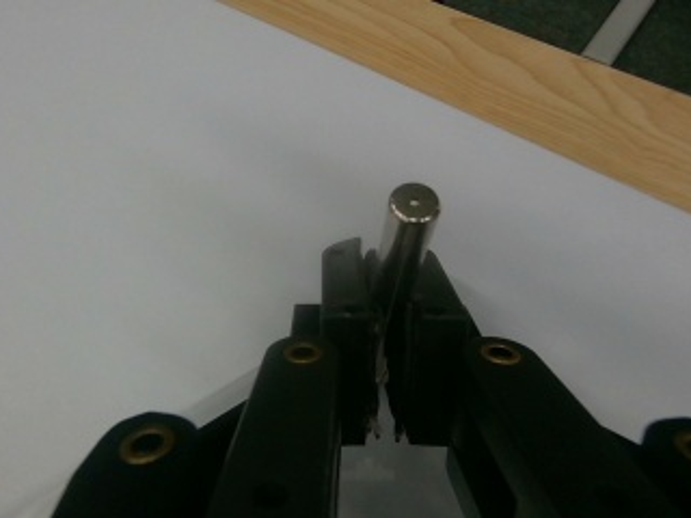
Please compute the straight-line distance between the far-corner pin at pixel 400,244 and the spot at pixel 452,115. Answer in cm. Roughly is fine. About 10 cm, straight-line.
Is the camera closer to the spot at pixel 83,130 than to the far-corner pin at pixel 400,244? no
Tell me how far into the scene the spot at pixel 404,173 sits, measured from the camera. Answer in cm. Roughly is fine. About 14 cm from the camera.
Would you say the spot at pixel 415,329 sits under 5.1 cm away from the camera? no
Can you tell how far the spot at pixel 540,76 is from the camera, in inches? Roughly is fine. Close to 8 in.
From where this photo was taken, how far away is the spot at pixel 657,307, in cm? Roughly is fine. Roughly 12 cm from the viewpoint.
